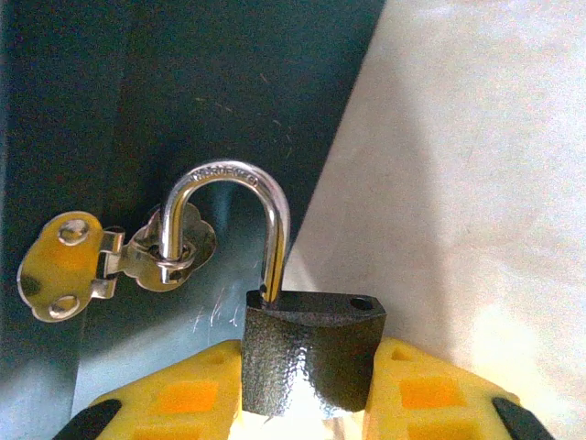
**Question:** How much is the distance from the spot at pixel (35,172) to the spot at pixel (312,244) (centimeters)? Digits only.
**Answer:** 7.0

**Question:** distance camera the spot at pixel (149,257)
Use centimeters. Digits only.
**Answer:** 7.7

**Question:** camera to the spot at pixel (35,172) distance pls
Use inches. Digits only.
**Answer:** 2.4

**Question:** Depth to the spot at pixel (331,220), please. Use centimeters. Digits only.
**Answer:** 10.3

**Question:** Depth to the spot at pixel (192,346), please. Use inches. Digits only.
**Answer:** 4.1

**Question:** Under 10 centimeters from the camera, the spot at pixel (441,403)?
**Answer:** yes

